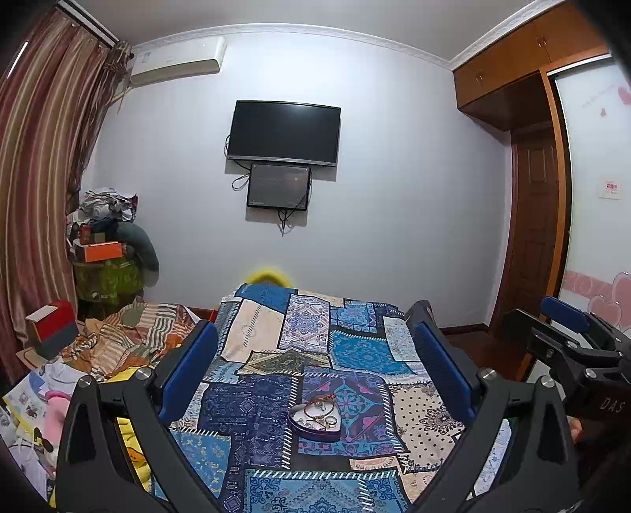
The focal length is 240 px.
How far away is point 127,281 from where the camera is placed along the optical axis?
4.252 feet

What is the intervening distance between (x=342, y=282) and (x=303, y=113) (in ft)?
4.026

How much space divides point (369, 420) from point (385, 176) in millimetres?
1589

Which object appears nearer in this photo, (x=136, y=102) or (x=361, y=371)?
(x=361, y=371)

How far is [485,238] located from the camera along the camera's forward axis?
1832mm

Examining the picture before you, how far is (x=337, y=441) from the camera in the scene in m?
0.341

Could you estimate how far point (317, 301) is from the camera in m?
1.007

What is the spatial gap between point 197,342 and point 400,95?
2.079m

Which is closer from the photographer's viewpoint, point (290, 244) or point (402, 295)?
point (290, 244)

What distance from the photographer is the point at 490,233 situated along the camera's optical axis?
183.0 cm

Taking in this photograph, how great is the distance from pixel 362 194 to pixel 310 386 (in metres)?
1.417

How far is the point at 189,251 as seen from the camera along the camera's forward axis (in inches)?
62.58

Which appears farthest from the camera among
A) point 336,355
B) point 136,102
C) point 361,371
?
point 136,102

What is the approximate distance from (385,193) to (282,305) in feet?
3.812

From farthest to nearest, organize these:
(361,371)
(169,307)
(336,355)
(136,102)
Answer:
(136,102) → (169,307) → (336,355) → (361,371)

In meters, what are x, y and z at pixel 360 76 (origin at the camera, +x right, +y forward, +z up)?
(0.341, 1.494, 1.378)

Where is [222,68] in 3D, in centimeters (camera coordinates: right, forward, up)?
(-73.4, 137.0, 144.7)

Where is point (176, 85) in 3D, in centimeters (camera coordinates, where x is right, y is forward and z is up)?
(-111.7, 134.8, 134.8)

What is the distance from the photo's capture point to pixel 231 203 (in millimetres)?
1573

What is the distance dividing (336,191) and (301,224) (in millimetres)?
336

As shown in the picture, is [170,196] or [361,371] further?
[170,196]

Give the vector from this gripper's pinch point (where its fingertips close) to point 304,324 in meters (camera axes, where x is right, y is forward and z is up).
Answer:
(-0.045, 0.752, -0.228)

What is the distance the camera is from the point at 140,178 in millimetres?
1443

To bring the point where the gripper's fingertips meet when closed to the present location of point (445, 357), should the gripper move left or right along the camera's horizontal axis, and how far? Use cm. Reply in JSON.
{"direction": "right", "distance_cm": 5.6}

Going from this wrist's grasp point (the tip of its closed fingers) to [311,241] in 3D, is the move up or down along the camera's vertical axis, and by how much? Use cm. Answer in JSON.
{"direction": "up", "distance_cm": 12.4}

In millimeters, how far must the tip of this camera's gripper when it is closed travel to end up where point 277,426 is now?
370

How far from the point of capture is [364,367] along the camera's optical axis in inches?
25.78
